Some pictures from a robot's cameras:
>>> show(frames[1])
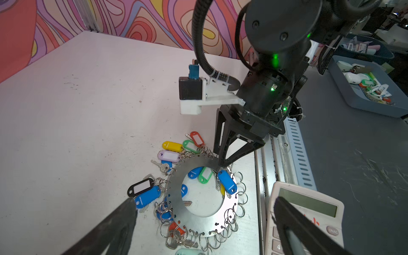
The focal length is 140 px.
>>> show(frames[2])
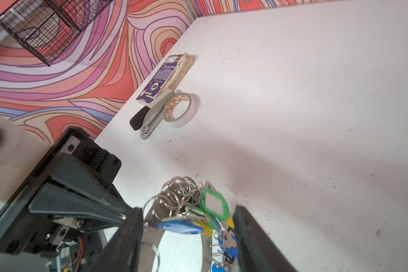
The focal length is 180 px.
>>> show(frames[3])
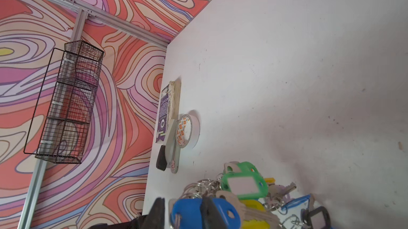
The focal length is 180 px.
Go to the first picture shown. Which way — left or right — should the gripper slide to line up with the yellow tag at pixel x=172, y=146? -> Left.
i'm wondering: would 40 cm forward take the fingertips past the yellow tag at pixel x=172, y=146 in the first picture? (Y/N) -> Y.
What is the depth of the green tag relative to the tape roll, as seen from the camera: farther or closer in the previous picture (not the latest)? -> Closer.
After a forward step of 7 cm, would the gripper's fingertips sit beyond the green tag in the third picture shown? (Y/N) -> Y.
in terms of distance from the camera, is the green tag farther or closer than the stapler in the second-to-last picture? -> Closer.
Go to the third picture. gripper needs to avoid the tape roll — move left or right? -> Left.
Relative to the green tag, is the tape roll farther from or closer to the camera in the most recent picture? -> Farther.
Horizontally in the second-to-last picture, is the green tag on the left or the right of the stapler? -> Right.
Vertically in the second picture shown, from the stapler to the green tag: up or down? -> Down.
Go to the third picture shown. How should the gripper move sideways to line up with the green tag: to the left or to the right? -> Right.
